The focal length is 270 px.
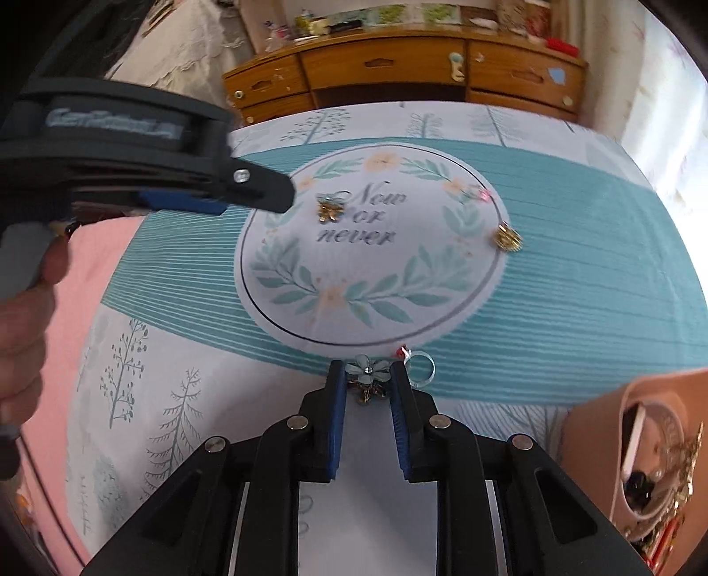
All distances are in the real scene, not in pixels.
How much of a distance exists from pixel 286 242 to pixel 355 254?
2.06 inches

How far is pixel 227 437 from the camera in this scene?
4.79 inches

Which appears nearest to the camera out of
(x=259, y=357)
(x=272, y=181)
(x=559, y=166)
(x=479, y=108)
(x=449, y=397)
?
(x=272, y=181)

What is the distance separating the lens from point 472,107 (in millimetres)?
244

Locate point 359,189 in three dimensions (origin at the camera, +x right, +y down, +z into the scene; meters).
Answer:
(-0.005, -0.087, 0.191)

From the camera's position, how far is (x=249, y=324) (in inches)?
5.99

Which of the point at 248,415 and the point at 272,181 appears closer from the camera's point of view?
the point at 272,181

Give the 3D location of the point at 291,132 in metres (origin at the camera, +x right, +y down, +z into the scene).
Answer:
(-0.091, -0.212, 0.275)

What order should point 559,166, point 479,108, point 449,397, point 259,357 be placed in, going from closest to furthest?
point 449,397 → point 259,357 → point 559,166 → point 479,108

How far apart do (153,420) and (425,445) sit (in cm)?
18.0

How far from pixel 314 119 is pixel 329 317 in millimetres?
280

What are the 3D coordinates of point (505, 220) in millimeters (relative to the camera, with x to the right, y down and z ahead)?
(92, -55, 155)

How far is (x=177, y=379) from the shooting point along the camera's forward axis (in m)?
0.144

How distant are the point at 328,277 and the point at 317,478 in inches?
4.49

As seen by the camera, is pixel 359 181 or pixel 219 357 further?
pixel 359 181

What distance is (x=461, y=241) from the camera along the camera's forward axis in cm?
15.3

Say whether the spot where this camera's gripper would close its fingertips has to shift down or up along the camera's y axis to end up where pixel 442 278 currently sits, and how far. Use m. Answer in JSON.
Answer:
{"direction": "up", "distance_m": 0.051}

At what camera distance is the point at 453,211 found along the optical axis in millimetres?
166

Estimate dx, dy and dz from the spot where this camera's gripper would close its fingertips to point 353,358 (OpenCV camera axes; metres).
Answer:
(-0.007, -0.010, 0.002)

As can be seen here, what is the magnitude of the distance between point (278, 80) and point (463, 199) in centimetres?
88.8

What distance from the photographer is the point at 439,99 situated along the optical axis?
1.961ft

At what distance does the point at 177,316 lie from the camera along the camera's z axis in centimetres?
16.9

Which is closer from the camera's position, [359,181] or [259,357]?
[259,357]

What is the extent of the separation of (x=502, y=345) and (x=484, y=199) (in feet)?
0.346

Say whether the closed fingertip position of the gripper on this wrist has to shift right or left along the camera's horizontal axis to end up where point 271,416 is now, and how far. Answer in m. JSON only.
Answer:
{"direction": "left", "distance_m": 0.049}

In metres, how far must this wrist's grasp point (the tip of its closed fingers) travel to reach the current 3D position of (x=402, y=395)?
0.038

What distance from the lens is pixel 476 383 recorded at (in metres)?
0.115
